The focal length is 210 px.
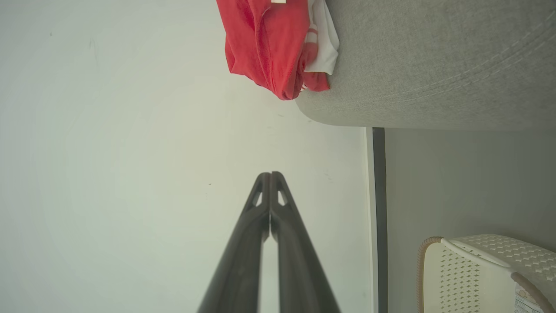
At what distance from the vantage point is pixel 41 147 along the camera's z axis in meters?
0.497

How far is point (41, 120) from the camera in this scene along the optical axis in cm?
48.8
